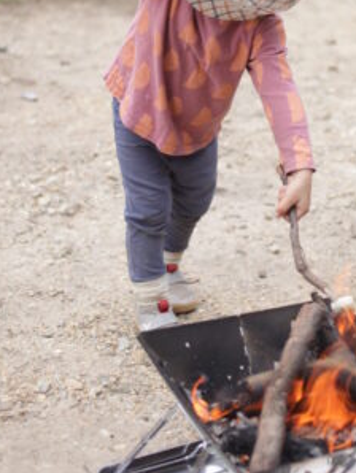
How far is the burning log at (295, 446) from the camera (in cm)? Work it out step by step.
Endpoints: (221, 445), (323, 441)
Physical size ≈ 20.6 cm
Apparent size = √((323 − 221)² + (445 − 441)²) = 102 px
Focal length ≈ 900 px
Depth = focal length × physical size ÷ apparent size = 900 × 20.6 ÷ 102 = 181.8 cm
